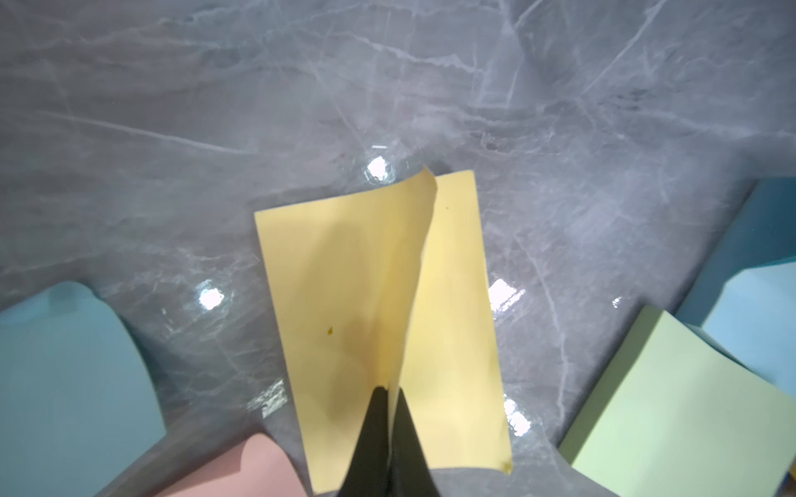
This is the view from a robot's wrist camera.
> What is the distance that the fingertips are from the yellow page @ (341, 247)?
2.1 in.
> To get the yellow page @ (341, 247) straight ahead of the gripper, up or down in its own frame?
Up.
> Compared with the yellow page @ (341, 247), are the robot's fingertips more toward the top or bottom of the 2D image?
Bottom.
